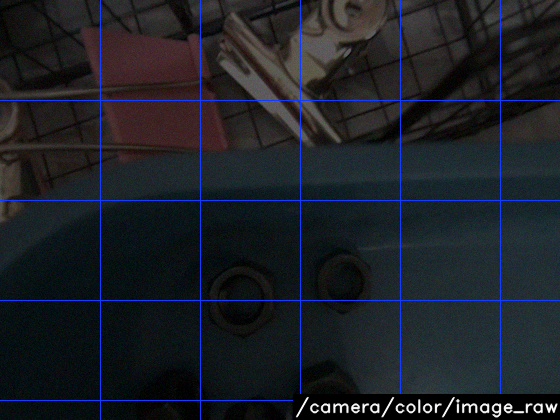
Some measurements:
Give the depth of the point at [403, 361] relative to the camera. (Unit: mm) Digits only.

105

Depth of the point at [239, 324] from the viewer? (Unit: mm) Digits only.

99

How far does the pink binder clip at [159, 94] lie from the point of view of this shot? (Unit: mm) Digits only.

98

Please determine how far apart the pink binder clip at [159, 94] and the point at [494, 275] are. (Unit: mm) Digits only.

121

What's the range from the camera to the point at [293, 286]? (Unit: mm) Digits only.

106

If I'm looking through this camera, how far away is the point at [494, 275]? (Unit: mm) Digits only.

104

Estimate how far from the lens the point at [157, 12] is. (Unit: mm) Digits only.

116

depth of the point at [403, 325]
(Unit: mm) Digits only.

106

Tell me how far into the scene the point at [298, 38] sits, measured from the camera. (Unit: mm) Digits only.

99

